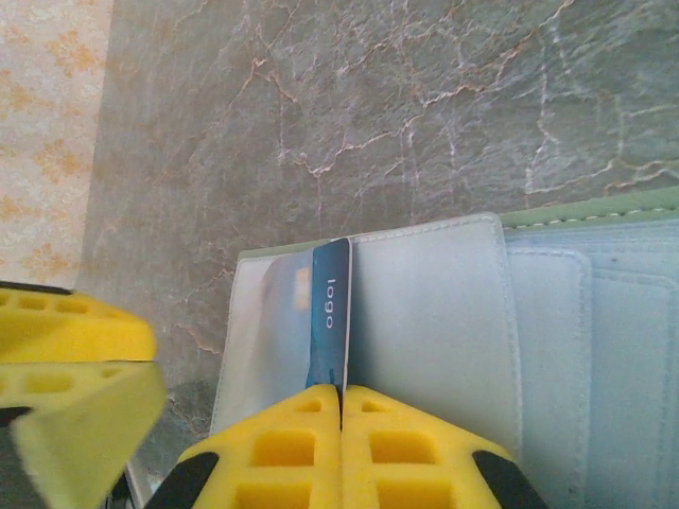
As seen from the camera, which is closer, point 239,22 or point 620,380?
point 620,380

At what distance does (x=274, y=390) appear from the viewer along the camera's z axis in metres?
0.131

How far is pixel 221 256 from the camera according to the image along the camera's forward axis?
188mm

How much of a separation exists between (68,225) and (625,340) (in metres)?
0.669

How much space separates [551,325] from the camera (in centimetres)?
7.1

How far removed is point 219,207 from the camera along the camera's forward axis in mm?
195

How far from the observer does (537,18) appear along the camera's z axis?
0.080 metres

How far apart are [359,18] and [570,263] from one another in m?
0.096

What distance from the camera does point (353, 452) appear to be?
64 millimetres

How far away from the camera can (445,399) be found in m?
0.084

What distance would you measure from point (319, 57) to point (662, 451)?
134 mm

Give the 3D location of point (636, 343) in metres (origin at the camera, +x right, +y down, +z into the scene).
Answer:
(0.044, 0.014, 0.062)

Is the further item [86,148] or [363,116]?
[86,148]

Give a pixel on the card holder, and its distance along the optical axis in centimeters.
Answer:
(424, 319), 9.0 centimeters

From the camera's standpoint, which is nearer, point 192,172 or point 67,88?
point 192,172

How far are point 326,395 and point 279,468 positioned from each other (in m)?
0.025

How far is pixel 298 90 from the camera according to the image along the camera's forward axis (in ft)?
0.484

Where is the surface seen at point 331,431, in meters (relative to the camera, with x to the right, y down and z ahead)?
(-0.002, 0.031, 0.071)
